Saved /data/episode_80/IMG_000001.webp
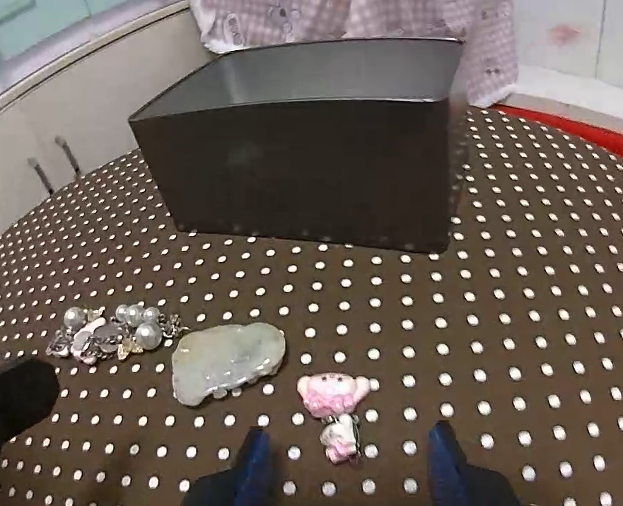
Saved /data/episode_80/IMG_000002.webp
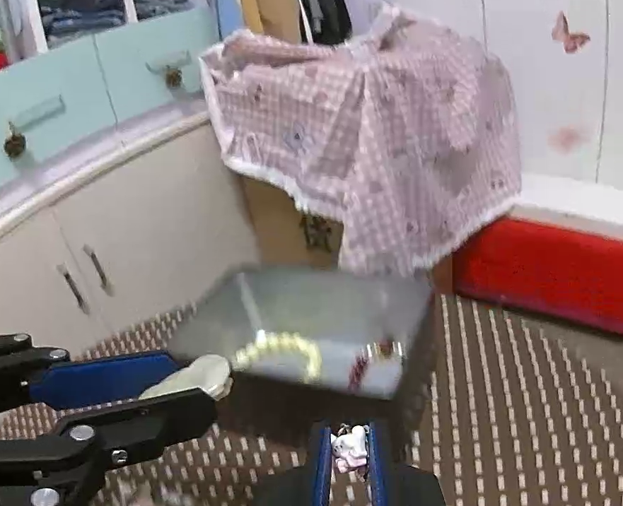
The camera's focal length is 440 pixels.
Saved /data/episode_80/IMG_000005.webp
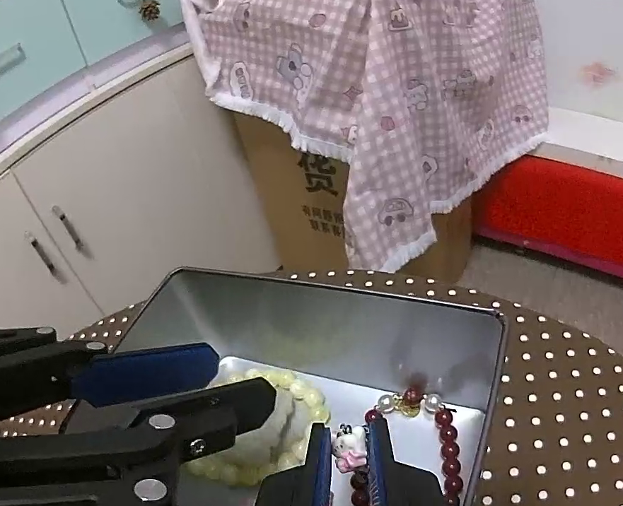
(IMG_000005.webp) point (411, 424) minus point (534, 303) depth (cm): -91.6
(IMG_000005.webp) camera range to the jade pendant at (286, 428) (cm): 18.4
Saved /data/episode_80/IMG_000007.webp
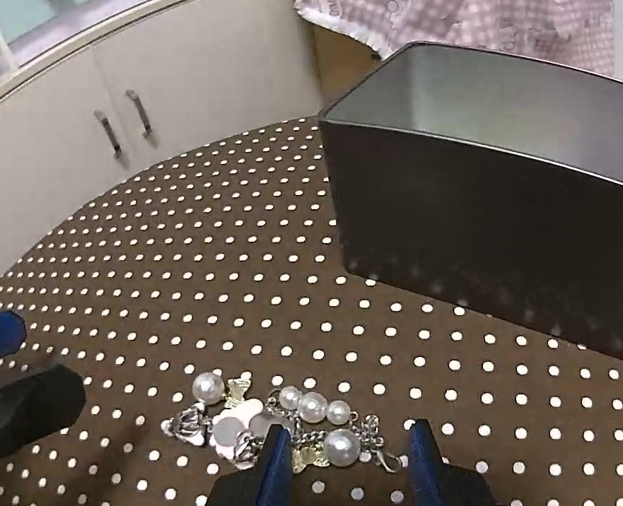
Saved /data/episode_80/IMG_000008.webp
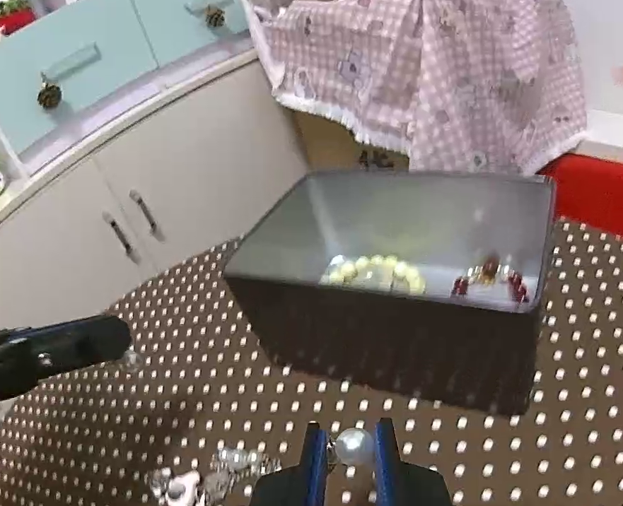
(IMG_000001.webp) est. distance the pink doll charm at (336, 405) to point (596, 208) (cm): 16.3
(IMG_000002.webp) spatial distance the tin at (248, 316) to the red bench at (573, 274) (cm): 110.8
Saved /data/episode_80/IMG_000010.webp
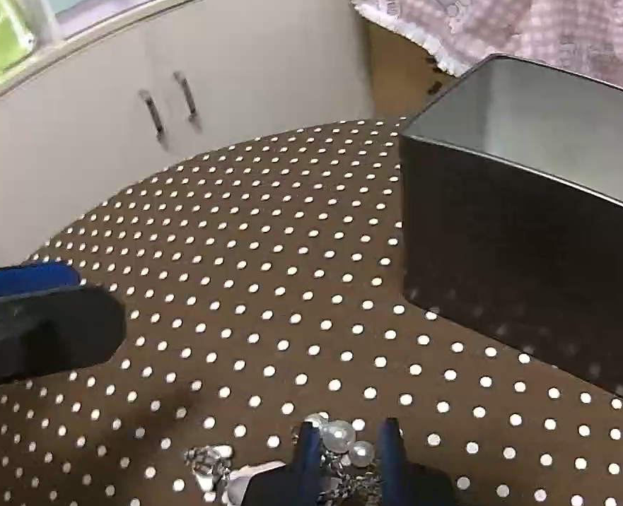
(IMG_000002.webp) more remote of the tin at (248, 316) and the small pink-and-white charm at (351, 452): tin
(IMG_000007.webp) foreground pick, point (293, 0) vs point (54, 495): point (54, 495)
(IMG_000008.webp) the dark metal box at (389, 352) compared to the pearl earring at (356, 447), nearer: pearl earring
